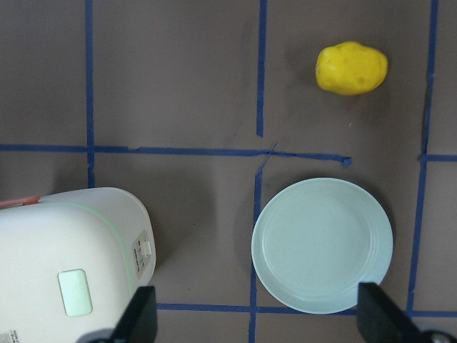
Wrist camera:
From the end effector fingertips to the pale green button it is 8.9 inches.
